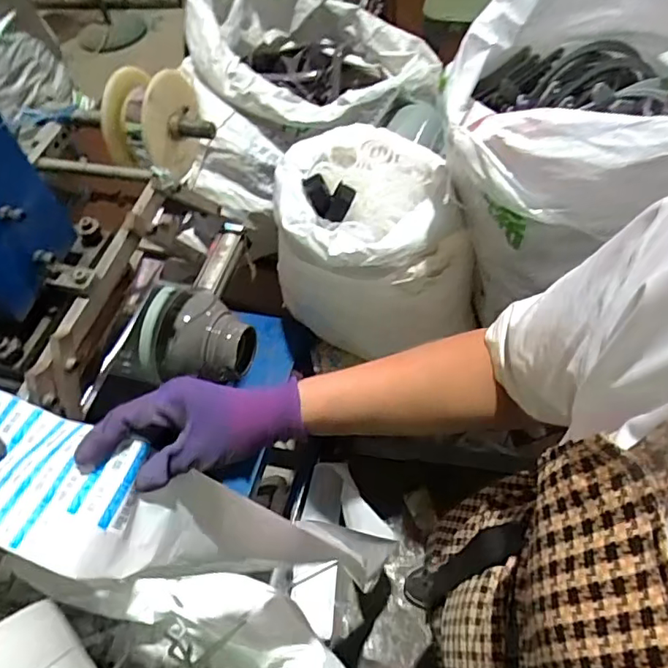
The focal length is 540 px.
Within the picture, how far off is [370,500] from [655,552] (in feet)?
3.904

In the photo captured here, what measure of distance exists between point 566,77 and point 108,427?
850mm

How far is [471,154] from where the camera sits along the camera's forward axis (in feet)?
2.230

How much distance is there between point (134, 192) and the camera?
80.2 cm

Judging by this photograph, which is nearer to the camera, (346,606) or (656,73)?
(656,73)

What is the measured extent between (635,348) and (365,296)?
0.634m

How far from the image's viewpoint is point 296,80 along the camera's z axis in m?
1.456

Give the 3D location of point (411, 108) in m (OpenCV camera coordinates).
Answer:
(0.183, -0.531, 1.276)

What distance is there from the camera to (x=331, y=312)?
0.970m

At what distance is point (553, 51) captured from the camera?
2.803ft

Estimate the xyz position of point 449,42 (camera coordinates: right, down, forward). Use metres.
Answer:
(0.417, -1.054, 1.961)

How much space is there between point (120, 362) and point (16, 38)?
6.692ft

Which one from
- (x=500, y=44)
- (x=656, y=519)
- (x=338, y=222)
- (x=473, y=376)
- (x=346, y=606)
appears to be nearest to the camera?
(x=656, y=519)

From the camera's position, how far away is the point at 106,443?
0.425m

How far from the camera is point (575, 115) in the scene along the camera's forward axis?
61.3cm

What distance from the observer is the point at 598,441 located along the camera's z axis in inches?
9.79

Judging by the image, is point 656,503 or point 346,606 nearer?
point 656,503

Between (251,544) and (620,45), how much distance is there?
2.759 feet

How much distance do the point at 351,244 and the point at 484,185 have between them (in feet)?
0.768

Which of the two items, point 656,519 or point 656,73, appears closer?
point 656,519

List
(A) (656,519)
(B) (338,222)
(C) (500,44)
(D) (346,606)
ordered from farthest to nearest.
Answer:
(D) (346,606)
(B) (338,222)
(C) (500,44)
(A) (656,519)

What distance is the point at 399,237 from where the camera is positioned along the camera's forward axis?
2.768 ft

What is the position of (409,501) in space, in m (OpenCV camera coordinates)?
(0.194, 0.430, 1.388)
